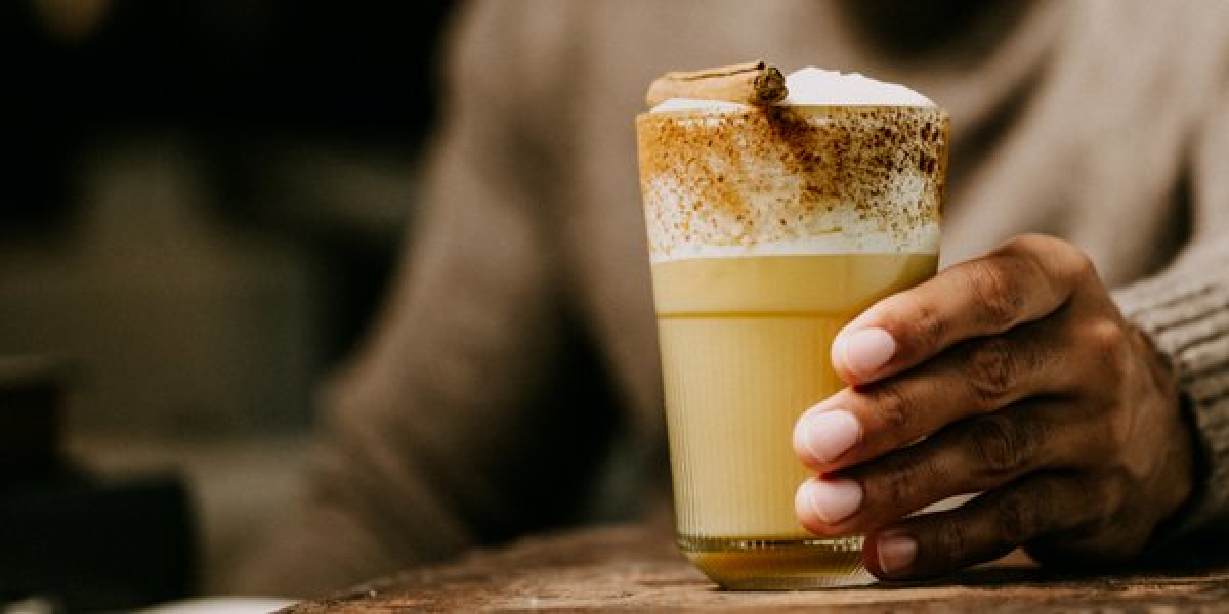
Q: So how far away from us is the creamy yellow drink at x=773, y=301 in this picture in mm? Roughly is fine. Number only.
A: 653
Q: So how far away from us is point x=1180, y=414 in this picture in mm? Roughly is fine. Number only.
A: 722
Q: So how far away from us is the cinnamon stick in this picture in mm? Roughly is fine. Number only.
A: 652
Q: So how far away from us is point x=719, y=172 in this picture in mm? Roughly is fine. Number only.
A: 653
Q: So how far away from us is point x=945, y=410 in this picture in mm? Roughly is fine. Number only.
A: 639
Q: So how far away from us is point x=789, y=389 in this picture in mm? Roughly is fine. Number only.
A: 656
